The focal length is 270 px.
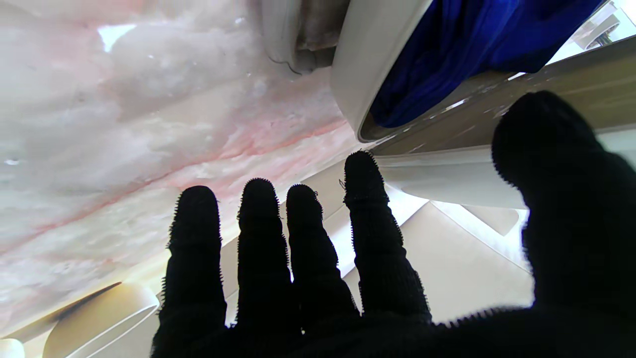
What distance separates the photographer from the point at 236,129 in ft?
0.734

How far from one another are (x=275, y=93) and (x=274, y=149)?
0.296 feet

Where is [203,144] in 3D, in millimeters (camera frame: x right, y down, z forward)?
(-93, -27, 217)

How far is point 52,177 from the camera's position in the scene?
163 mm

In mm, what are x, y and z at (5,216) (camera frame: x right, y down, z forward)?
(-200, 24, 169)

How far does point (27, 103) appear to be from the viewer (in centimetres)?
12.0

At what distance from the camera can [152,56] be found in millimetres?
133

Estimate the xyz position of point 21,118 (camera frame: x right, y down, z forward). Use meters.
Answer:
(-0.139, -0.028, 0.124)

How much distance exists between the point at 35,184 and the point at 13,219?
4.2cm

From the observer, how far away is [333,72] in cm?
17.8

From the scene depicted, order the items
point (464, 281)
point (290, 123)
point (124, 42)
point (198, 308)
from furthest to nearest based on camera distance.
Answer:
point (464, 281), point (290, 123), point (124, 42), point (198, 308)

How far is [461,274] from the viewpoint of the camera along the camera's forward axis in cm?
40.9

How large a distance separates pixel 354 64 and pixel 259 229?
0.104 metres

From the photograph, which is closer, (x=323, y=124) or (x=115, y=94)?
(x=115, y=94)

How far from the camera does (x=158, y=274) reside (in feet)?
1.214

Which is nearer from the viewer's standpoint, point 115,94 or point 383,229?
point 383,229

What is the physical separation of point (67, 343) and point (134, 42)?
0.368m

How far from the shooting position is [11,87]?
112 mm

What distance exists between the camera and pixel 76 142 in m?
0.151

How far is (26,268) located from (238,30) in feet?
0.907

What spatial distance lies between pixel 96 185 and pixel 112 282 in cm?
24.8

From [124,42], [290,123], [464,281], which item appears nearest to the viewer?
[124,42]

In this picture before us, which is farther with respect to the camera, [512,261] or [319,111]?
[512,261]
